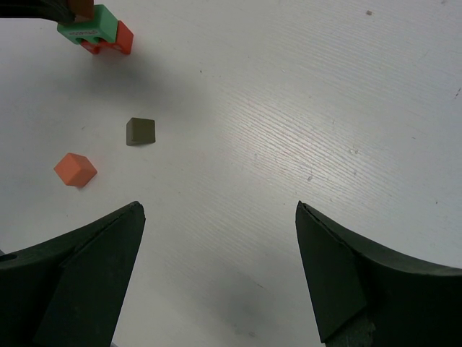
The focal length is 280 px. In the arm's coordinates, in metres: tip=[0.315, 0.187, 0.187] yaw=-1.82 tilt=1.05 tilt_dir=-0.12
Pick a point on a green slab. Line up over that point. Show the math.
Green slab: at (103, 25)
Spot straight below the gripper: (257, 215)
Gap right in the picture ~ -0.170 m
Gap up in the picture ~ 0.213 m
Picture right, in the arm's axes = (cos(yaw), sin(yaw)) = (cos(-1.82), sin(-1.82)) = (-0.247, -0.969)
Picture up, in the arm's axes = (-sin(yaw), cos(yaw)) = (0.969, -0.247)
Move = gap right * picture right + gap up * picture up = -0.170 * (-0.247, -0.969) + 0.213 * (0.969, -0.247) = (0.248, 0.112) m
New position = tip + move = (0.315, 0.187) + (0.248, 0.112) = (0.563, 0.299) m
Length of the move = sqrt(0.248**2 + 0.112**2) = 0.272 m
Lined up before the move (within 0.02 m)? 0.272 >= 0.02, so no
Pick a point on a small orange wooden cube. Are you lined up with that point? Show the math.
Small orange wooden cube: at (74, 169)
Spot straight below the gripper: (257, 215)
Gap right in the picture ~ -0.218 m
Gap up in the picture ~ 0.052 m
Picture right, in the arm's axes = (cos(yaw), sin(yaw)) = (cos(-1.82), sin(-1.82)) = (-0.247, -0.969)
Picture up, in the arm's axes = (-sin(yaw), cos(yaw)) = (0.969, -0.247)
Move = gap right * picture right + gap up * picture up = -0.218 * (-0.247, -0.969) + 0.052 * (0.969, -0.247) = (0.104, 0.198) m
New position = tip + move = (0.315, 0.187) + (0.104, 0.198) = (0.419, 0.385) m
Length of the move = sqrt(0.104**2 + 0.198**2) = 0.224 m
Lined up (within 0.02 m)? 0.224 >= 0.02, so no
